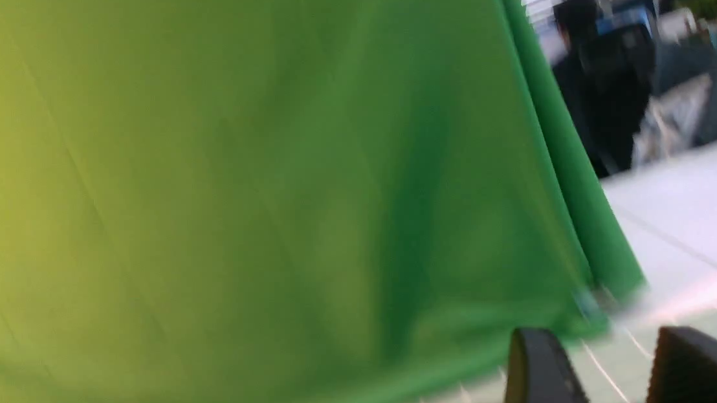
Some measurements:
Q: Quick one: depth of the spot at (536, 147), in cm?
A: 64.4 cm
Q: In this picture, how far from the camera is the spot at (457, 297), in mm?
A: 697 mm
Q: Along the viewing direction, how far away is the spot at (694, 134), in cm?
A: 130.4 cm
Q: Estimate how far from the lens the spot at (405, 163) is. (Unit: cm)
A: 65.0 cm
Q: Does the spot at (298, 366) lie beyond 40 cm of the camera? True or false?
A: true
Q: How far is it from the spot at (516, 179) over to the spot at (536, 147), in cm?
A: 4.2 cm
